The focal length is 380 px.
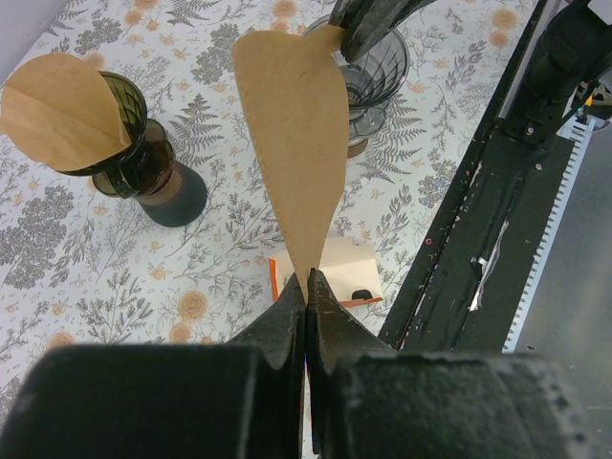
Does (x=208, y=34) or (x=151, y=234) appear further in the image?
(x=208, y=34)

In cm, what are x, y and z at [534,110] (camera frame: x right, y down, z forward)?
(32.1, -17.3, 53.6)

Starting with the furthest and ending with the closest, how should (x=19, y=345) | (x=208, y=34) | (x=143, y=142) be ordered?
(x=208, y=34)
(x=19, y=345)
(x=143, y=142)

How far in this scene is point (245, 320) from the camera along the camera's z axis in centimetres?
49.1

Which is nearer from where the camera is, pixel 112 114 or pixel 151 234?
pixel 112 114

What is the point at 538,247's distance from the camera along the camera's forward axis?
1.625 feet

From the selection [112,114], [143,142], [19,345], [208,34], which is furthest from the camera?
[208,34]

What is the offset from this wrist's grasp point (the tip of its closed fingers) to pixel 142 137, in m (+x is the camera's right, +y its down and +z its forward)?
(-0.149, -0.103, 0.185)

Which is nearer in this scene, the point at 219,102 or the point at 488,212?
the point at 488,212

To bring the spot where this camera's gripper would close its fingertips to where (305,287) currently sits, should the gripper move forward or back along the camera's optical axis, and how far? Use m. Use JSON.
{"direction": "back", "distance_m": 0.026}

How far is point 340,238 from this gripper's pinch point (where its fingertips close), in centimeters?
36.7

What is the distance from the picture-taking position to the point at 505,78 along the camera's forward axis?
0.57 metres

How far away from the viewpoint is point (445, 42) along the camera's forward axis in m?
0.59

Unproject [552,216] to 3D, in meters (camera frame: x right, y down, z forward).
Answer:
(0.328, -0.019, 0.506)

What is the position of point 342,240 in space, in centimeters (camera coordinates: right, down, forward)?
(4.2, 1.4, 51.3)

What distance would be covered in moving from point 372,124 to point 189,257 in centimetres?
30.0

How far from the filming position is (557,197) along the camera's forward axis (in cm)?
51.2

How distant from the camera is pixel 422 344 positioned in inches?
18.56

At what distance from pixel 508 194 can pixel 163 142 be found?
0.45 metres

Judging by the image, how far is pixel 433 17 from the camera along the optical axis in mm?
602

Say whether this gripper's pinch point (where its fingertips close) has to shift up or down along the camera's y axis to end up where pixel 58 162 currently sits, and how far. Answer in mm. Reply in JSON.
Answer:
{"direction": "up", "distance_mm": 77}

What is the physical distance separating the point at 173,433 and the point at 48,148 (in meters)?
0.37

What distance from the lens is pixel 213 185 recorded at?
542 mm

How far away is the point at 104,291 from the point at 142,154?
242 millimetres

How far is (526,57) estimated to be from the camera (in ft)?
1.88

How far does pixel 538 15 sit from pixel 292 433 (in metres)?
0.75

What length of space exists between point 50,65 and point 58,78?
1.2 cm
